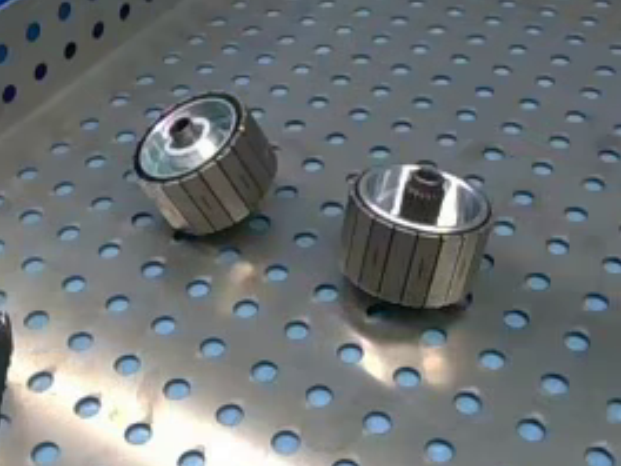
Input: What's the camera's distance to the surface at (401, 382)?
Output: about 24.0 centimeters
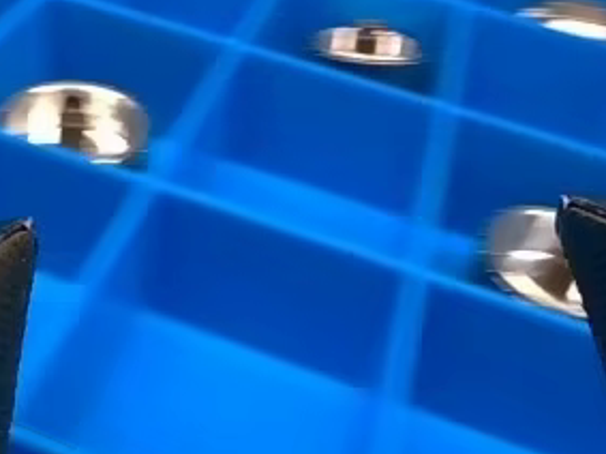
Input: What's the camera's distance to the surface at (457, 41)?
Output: about 22.6 centimeters
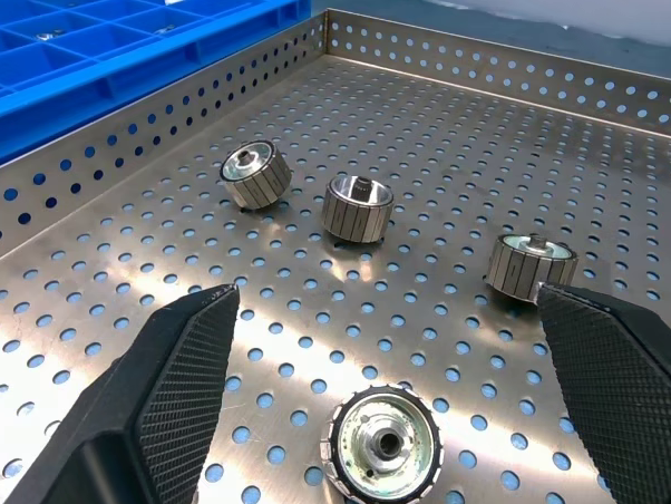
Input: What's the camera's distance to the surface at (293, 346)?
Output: about 20.0 centimeters
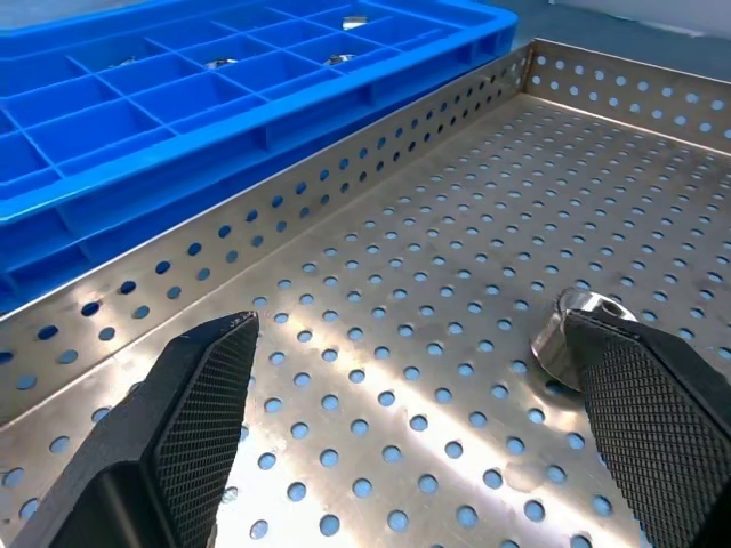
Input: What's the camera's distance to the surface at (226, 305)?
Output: about 21.8 centimeters
